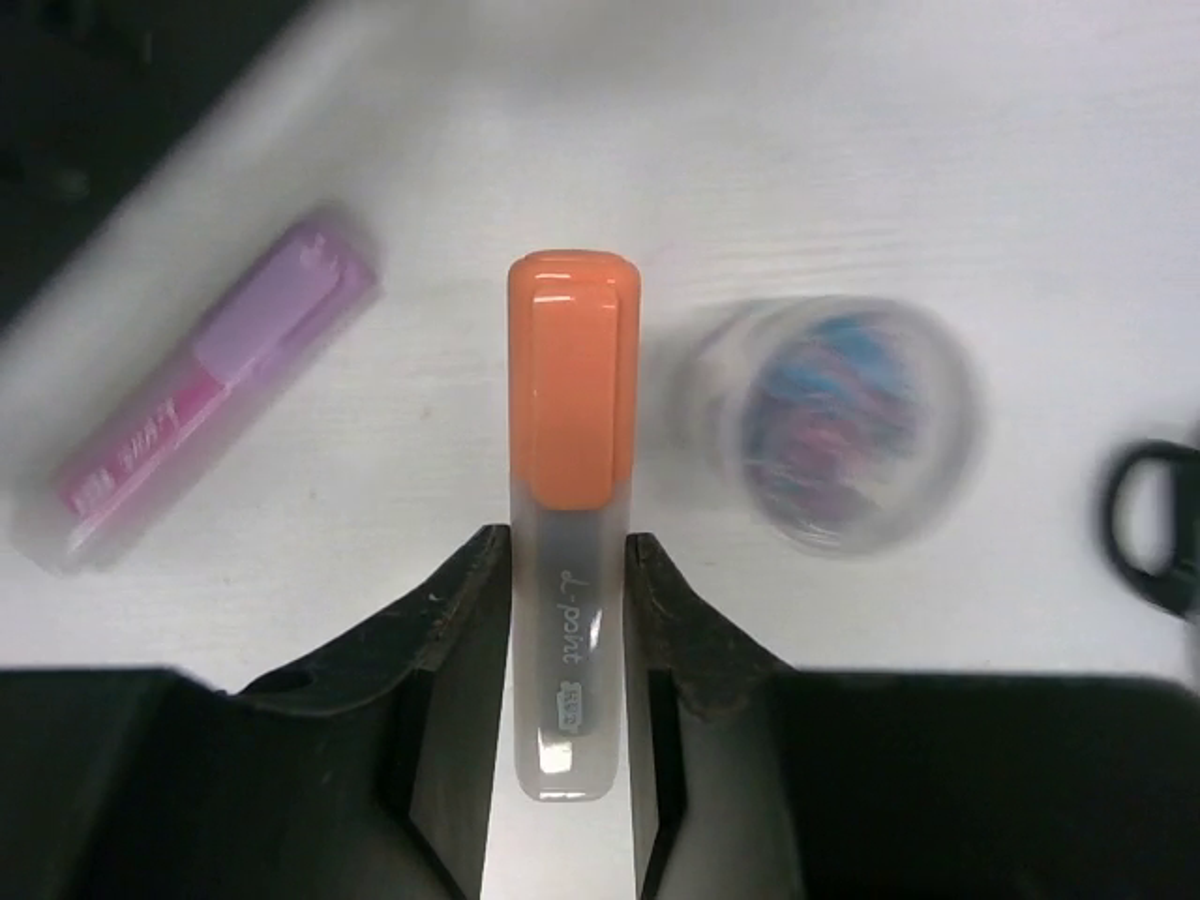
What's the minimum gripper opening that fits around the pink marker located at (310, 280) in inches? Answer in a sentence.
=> A grasp on the pink marker located at (310, 280) requires a jaw opening of about 1.0 in.
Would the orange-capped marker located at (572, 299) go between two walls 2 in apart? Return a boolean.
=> true
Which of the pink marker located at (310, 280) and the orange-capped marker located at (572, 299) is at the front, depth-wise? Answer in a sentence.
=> Depth-wise, of the pink marker located at (310, 280) and the orange-capped marker located at (572, 299), the nearer is the orange-capped marker.
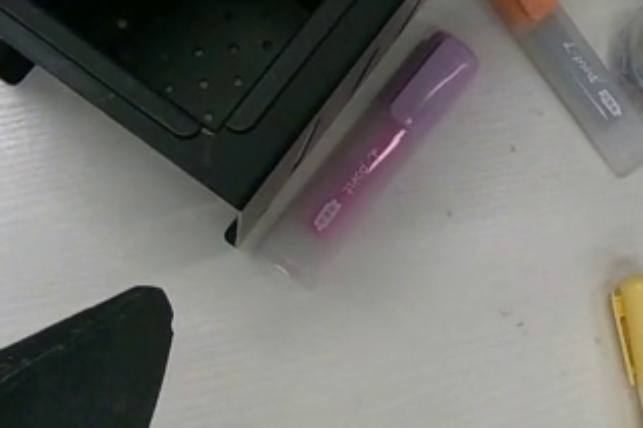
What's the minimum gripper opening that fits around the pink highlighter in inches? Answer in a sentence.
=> A grasp on the pink highlighter requires a jaw opening of about 0.9 in.
